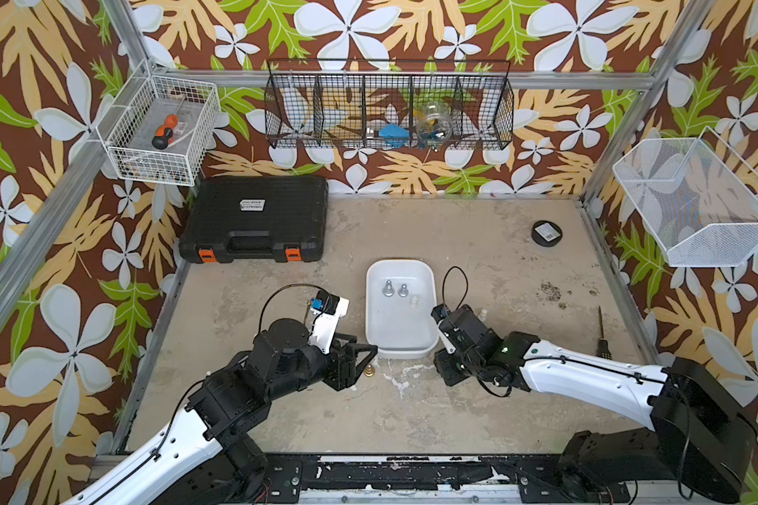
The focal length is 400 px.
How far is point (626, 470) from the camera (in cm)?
56.1
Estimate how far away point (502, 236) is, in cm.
114.1
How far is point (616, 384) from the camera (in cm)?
49.2
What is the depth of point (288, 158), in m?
1.170
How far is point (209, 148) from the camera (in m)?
1.144
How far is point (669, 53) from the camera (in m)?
0.893
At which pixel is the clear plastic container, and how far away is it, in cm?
(434, 123), 100.2 cm
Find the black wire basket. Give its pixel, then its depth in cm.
(342, 102), 97.9 cm
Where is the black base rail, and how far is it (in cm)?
(308, 479), 76.6 cm
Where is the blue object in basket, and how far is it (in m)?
(394, 134), 0.978 m
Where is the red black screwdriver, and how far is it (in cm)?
(163, 134), 81.0 cm
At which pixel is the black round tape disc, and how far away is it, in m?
(545, 232), 1.125 m
